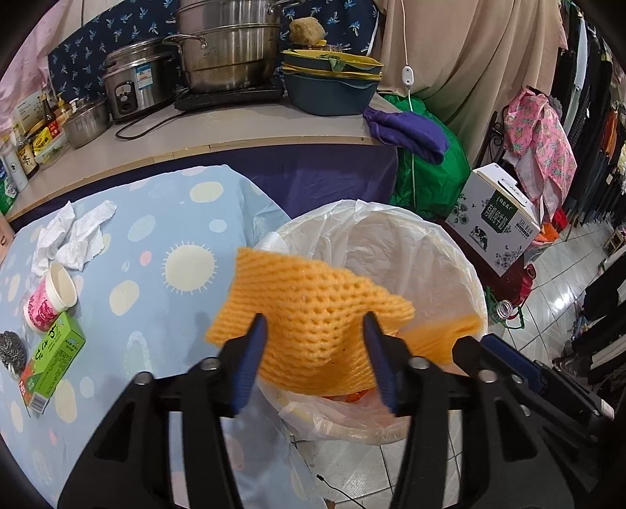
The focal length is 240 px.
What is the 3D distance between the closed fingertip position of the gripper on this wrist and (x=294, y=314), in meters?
0.022

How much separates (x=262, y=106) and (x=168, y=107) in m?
0.347

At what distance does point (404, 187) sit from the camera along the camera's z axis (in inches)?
25.24

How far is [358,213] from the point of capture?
10.40 inches

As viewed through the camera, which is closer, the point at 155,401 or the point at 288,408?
the point at 155,401

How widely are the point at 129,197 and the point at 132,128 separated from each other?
13.66 inches

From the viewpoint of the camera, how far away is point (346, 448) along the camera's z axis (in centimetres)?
65.9

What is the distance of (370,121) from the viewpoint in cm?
43.1

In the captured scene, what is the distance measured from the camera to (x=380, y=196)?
66.3cm

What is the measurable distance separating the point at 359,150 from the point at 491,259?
20.46 inches

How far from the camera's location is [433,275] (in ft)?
0.916

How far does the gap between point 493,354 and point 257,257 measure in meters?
0.141

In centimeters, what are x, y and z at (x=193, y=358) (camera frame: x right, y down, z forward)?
(-11.0, 9.5, 18.6)

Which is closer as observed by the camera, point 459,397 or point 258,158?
point 459,397

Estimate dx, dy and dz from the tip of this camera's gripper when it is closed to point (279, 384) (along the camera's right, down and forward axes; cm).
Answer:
(-2.1, 4.6, 0.2)

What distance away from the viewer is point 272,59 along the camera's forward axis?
1.534 ft

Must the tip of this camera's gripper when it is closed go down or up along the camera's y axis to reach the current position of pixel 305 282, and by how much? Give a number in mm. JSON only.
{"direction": "up", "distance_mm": 22}

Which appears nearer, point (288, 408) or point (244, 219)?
point (288, 408)

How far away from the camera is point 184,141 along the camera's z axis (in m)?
0.373

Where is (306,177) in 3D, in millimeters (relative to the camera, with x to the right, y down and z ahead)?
(-17, -186, 571)

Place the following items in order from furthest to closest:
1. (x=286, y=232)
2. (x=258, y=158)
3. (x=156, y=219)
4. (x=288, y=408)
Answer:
(x=258, y=158) → (x=156, y=219) → (x=286, y=232) → (x=288, y=408)

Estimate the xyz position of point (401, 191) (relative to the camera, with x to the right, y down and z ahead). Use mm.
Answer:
(256, -182, 653)

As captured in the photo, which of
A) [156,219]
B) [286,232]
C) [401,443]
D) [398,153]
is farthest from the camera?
[401,443]

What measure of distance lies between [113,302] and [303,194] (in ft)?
1.632

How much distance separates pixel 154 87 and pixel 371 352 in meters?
0.824

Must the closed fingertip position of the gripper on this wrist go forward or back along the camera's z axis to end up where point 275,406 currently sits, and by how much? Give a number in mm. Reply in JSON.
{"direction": "forward", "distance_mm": 23}

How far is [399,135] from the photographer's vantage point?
0.398m
